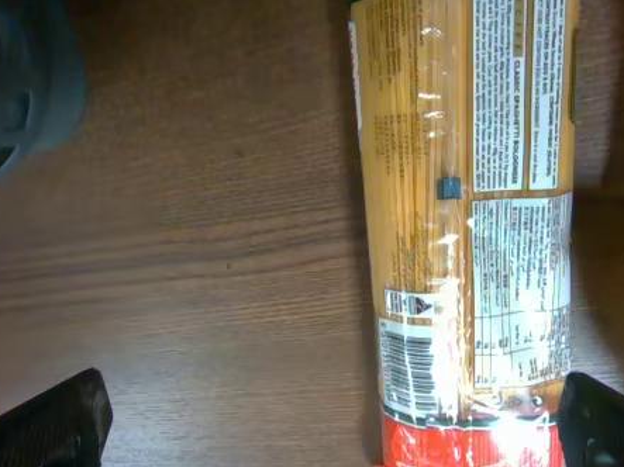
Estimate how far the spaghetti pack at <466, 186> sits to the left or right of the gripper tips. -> right 50 millimetres
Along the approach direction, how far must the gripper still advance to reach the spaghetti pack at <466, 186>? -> 94 millimetres
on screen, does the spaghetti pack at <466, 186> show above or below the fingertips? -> above
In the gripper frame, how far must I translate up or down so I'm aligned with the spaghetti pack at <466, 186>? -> up 12 millimetres
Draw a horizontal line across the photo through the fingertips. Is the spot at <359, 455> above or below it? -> below
